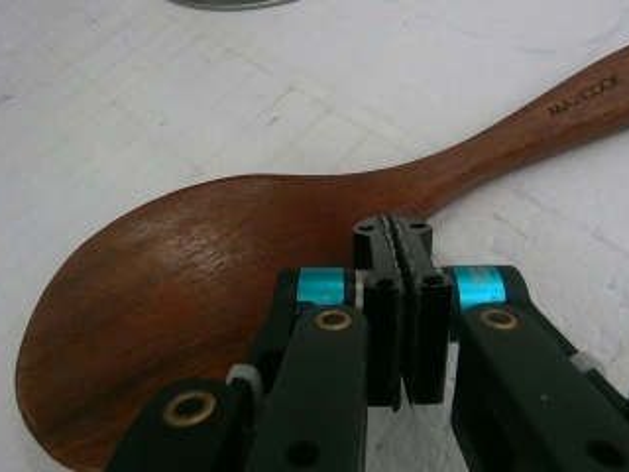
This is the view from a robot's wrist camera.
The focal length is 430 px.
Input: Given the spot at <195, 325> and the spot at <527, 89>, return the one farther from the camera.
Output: spot at <527, 89>
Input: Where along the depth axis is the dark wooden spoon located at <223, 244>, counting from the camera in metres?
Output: 0.121
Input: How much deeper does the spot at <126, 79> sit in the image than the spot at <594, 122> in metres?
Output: 0.070
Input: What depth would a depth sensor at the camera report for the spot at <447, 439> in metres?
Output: 0.097
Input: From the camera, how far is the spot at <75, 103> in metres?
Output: 0.184
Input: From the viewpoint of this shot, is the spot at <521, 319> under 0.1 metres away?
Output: Yep.
